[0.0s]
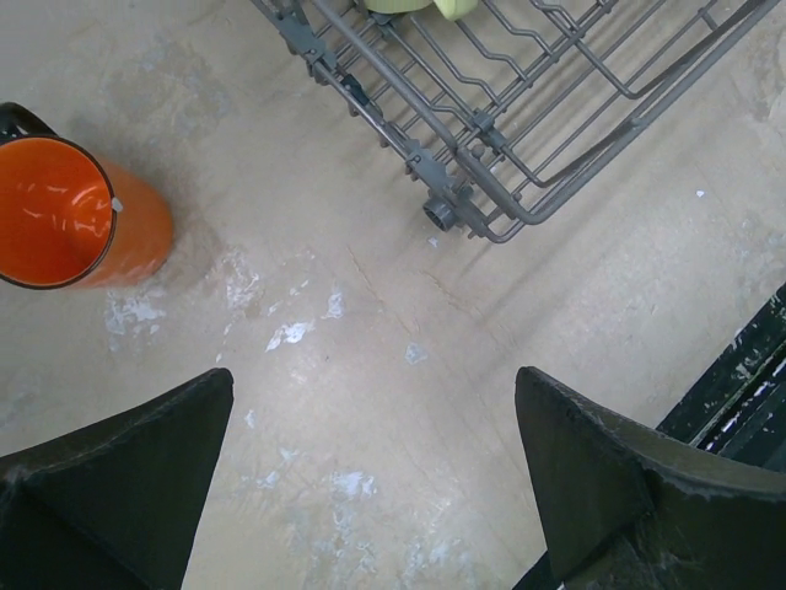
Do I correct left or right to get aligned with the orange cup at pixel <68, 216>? Left!
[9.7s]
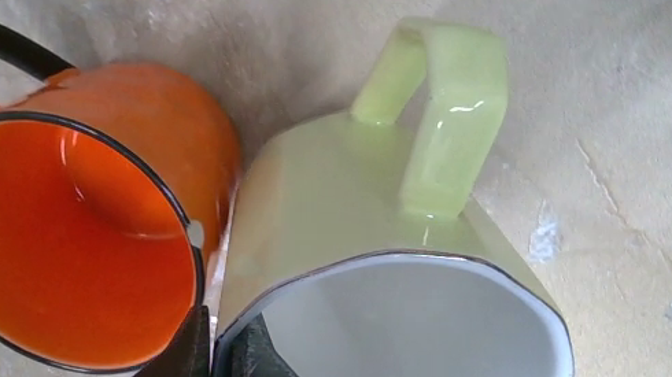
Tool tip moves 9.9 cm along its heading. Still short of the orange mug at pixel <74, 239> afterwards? nope
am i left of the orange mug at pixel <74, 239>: nope
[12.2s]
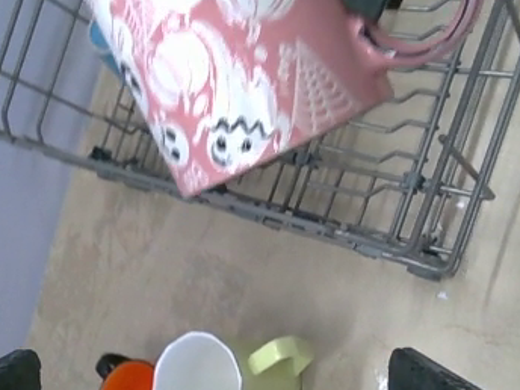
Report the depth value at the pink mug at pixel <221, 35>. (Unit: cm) That's 17.2 cm.
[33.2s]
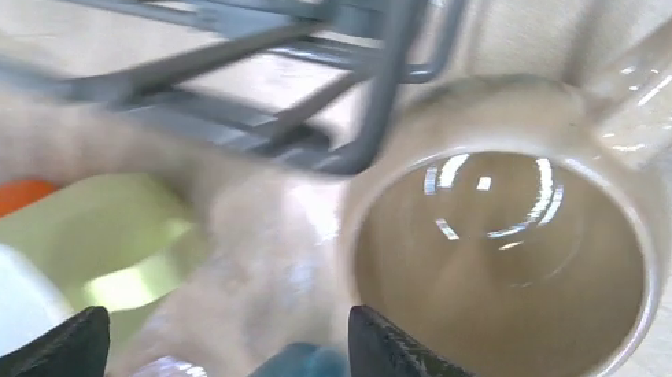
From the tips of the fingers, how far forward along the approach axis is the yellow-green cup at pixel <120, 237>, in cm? 7.0 cm along the approach axis.
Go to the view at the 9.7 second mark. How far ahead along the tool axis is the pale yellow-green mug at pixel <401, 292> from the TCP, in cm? It's 1.6 cm.
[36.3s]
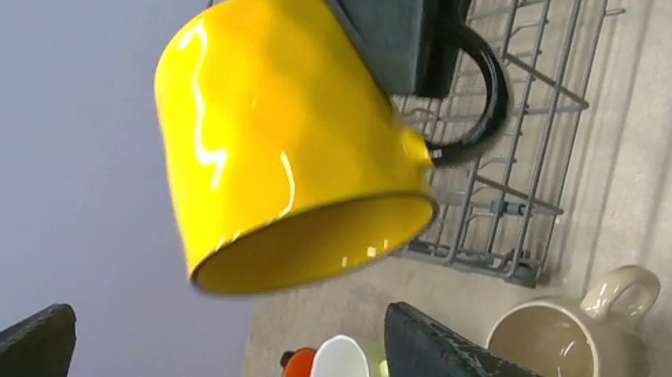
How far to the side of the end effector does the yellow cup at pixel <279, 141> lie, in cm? 1.5 cm to the right to line up with the yellow cup at pixel <279, 141>.
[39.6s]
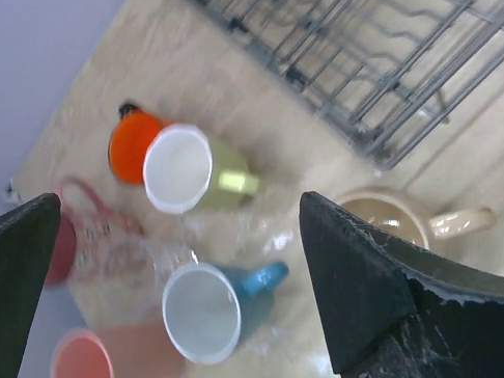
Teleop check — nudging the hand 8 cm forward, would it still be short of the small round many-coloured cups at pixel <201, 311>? nope
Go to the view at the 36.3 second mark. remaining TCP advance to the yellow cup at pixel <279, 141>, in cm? 4.0 cm in the pointing direction.
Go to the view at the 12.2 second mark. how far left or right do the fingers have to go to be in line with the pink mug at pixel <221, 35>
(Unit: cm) Probably 0.2 cm to the right.
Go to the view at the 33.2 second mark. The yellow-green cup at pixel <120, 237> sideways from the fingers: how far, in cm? Something like 5.1 cm to the left.
